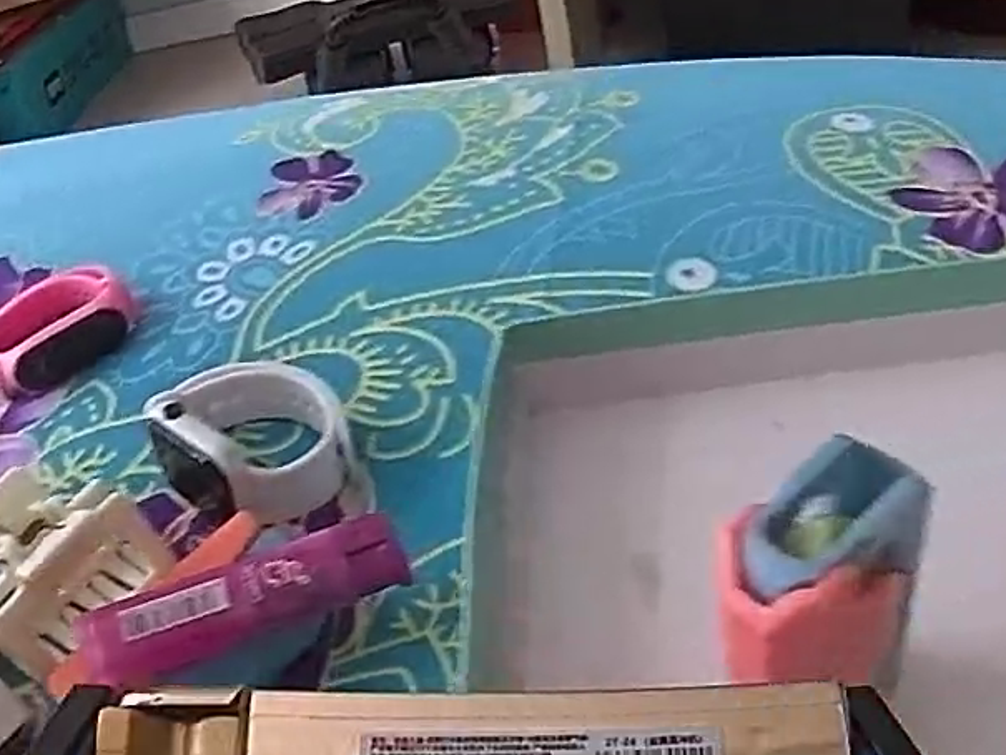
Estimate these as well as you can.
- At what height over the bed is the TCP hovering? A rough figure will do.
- 0.08m.
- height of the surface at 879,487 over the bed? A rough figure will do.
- 0.07m.
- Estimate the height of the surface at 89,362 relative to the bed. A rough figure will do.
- 0.00m.
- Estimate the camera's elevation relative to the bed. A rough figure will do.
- 0.19m.
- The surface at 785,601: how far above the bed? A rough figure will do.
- 0.06m.
